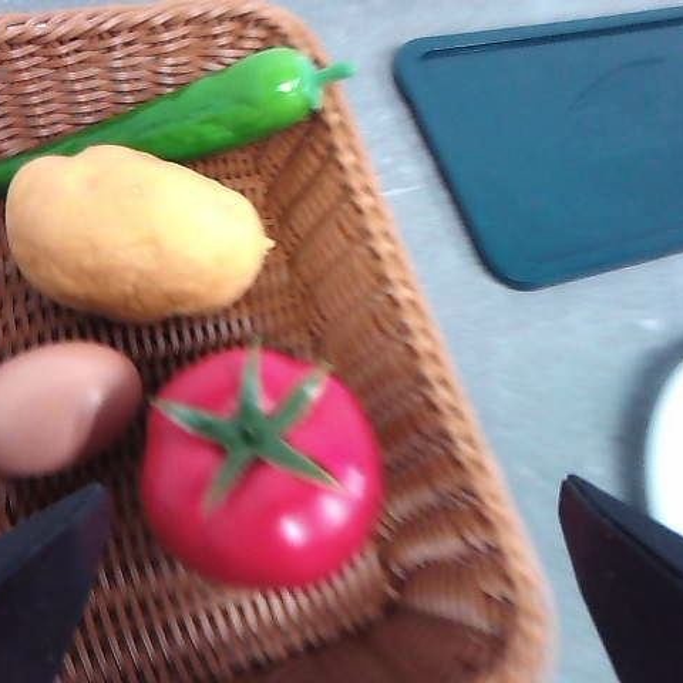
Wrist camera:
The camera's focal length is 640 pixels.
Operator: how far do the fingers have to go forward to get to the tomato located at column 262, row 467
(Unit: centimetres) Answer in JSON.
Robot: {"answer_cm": 6.5}
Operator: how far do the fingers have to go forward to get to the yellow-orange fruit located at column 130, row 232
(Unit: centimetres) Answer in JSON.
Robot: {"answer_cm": 12.6}
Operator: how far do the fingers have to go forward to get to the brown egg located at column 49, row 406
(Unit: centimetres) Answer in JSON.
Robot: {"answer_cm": 9.6}
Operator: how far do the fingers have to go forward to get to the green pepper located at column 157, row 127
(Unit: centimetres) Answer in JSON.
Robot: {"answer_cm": 18.9}
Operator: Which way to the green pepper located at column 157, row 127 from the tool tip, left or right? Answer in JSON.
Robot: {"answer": "left"}
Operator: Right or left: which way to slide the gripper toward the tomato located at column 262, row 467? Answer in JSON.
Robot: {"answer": "left"}
